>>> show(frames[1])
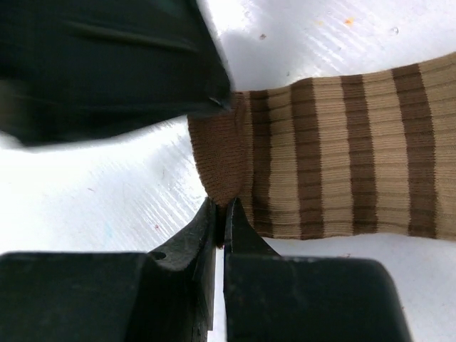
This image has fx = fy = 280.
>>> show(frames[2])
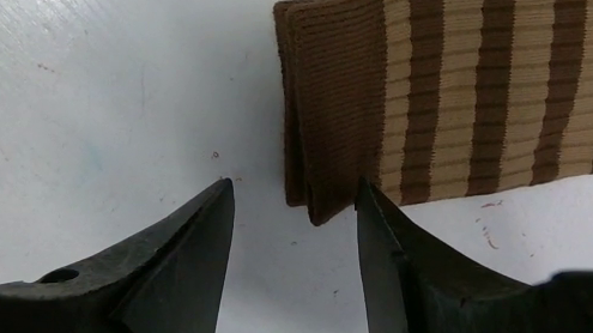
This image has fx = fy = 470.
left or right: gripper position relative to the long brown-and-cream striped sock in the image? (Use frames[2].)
left
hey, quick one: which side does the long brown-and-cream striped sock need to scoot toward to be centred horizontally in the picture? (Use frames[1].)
left
